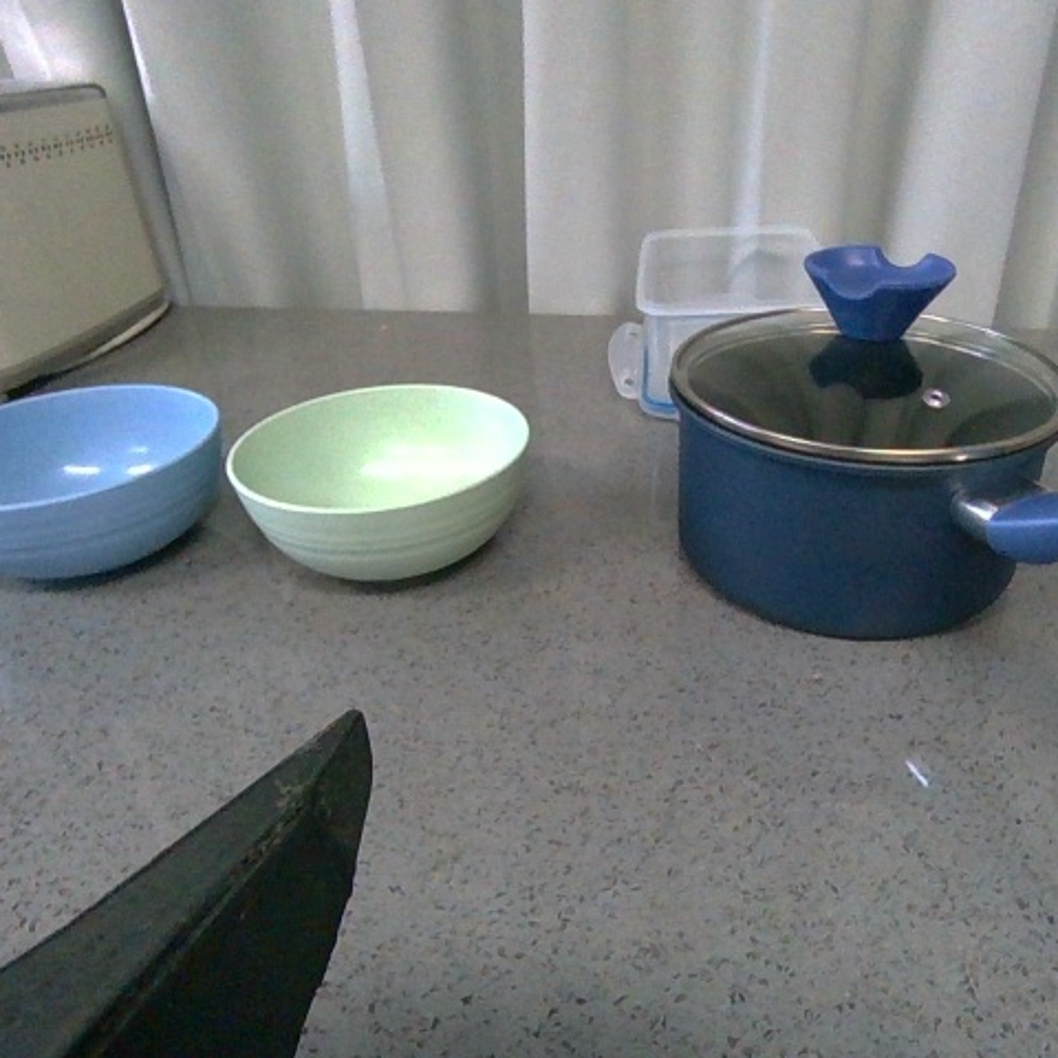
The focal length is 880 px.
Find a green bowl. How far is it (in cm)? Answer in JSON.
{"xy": [382, 483], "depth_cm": 45.0}
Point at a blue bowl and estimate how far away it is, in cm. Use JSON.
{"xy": [54, 516], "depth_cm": 35.3}
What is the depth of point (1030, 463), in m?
0.331
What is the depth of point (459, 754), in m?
0.306
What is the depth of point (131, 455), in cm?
45.9
